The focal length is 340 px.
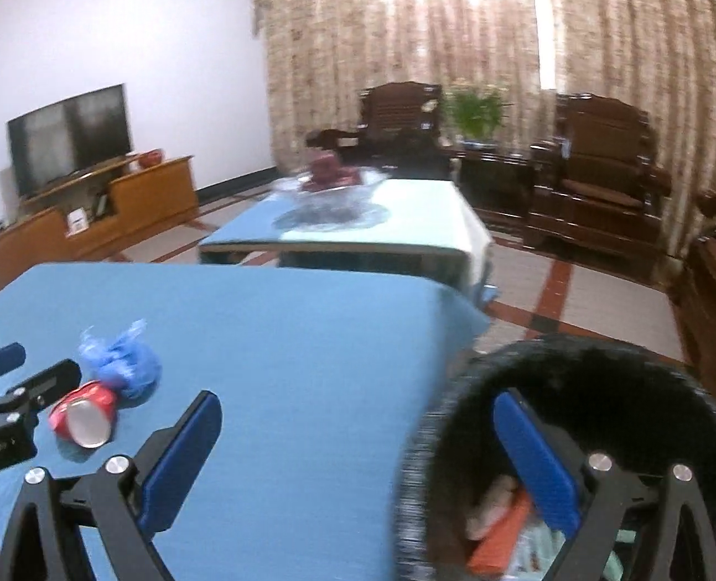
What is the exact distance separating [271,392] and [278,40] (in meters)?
4.116

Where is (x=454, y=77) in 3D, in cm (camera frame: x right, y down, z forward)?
(76.3, -169.4, 223.5)

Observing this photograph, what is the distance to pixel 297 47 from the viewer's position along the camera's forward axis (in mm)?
2971

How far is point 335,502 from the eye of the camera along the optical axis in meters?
0.211

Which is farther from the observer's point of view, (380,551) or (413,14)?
(413,14)

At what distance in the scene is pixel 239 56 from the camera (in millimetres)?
3040

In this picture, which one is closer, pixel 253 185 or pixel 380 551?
pixel 380 551

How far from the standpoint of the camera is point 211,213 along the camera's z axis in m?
2.954

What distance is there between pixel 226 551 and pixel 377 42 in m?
3.351

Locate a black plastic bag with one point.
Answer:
(701,405)

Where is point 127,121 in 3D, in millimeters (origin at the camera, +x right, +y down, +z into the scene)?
(-1987, -1467, 2172)

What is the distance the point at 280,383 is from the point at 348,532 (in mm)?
168

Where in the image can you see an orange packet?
(502, 538)

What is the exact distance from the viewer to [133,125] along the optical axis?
235.8cm

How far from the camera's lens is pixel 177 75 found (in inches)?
100.21

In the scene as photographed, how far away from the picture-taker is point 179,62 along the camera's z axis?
249.5 centimetres

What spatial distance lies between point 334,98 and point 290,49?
90.0cm

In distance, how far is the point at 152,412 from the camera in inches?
11.22

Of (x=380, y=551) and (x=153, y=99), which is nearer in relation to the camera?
(x=380, y=551)
